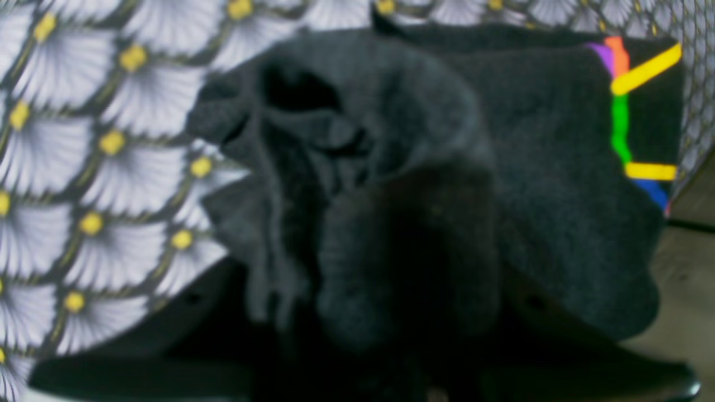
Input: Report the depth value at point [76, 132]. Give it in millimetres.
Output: 96
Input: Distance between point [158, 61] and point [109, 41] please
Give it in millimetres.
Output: 14
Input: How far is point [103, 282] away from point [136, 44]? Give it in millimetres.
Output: 82
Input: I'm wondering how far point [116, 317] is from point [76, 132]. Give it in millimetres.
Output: 66
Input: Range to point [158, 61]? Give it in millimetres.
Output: 101
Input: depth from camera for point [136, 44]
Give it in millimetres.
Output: 98
